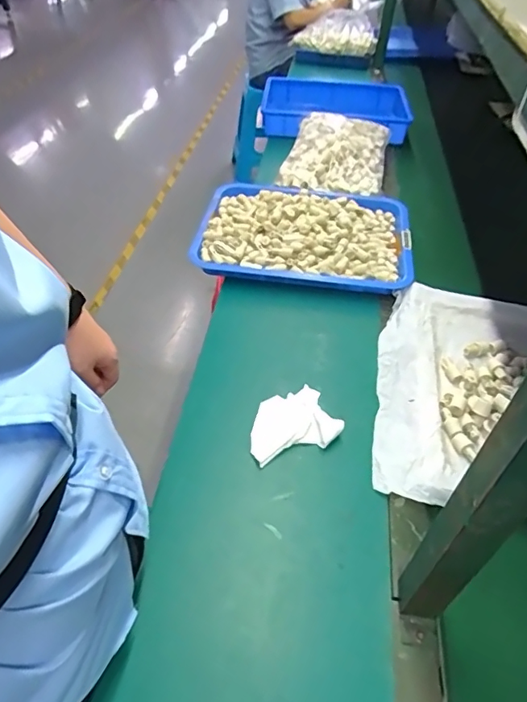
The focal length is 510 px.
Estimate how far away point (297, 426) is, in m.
0.722
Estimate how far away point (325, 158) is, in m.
1.231
